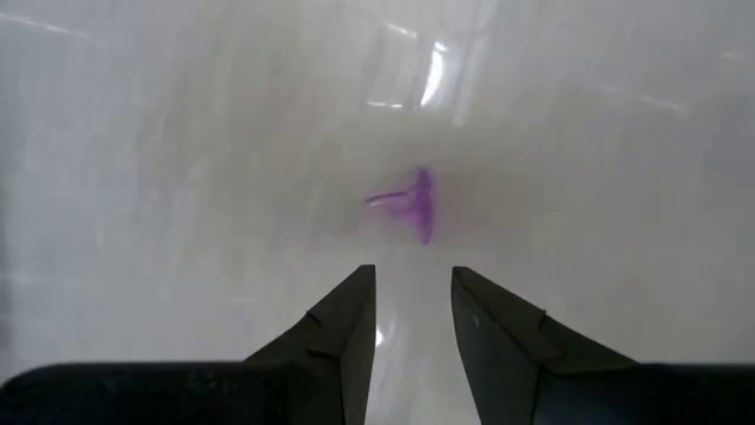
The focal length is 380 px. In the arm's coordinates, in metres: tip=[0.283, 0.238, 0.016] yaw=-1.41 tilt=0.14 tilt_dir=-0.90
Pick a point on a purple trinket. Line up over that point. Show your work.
Purple trinket: pixel (413, 204)
Going straight down, the gripper lands at: (405, 258)
Error right in the picture ~ 0.002 m
Error up in the picture ~ 0.019 m
Picture right, in the arm's axes = (cos(yaw), sin(yaw)) = (cos(-1.41), sin(-1.41)) = (0.160, -0.987)
Picture up, in the arm's axes = (-sin(yaw), cos(yaw)) = (0.987, 0.160)
Move = error right * picture right + error up * picture up = 0.002 * (0.160, -0.987) + 0.019 * (0.987, 0.160) = (0.019, 0.001) m
Target = tip + move = (0.283, 0.238) + (0.019, 0.001) = (0.302, 0.239) m
Length of the move = sqrt(0.019**2 + 0.001**2) = 0.019 m
Lined up to begin with (within 0.02 m)? 0.019 < 0.02, so yes
